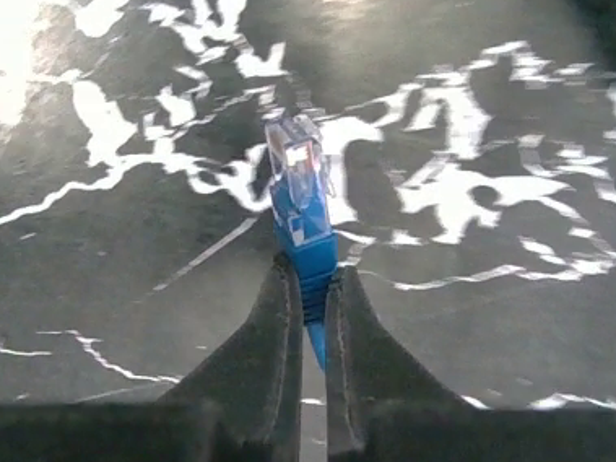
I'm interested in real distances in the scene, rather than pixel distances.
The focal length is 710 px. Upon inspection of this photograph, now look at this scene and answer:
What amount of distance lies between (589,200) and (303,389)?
0.400 feet

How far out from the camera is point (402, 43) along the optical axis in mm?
158

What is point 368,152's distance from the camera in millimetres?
167

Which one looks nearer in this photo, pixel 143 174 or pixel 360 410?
pixel 360 410

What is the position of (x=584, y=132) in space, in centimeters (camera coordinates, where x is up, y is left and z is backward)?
(2.4, -6.8, -17.1)

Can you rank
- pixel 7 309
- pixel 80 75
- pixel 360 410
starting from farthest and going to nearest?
pixel 7 309 → pixel 80 75 → pixel 360 410

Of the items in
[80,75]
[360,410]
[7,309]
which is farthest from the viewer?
[7,309]

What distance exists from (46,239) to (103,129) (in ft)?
0.100

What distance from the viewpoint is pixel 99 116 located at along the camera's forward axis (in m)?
0.157

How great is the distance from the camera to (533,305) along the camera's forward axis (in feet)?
0.619

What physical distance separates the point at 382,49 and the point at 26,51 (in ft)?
0.255

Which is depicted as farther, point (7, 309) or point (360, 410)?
point (7, 309)

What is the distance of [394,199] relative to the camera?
172 millimetres

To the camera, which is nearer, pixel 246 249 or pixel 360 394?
pixel 360 394

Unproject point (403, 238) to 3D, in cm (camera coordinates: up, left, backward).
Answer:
(-0.2, -2.4, -17.7)

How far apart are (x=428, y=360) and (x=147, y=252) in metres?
0.080

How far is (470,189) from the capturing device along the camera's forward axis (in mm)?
173

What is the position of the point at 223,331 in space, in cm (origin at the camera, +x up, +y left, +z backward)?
(-2.5, 2.1, -18.2)

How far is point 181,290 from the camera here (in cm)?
17.6

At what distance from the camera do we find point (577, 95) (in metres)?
0.167

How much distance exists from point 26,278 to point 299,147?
0.281ft

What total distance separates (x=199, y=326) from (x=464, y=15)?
0.099 metres

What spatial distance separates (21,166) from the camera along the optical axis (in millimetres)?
160
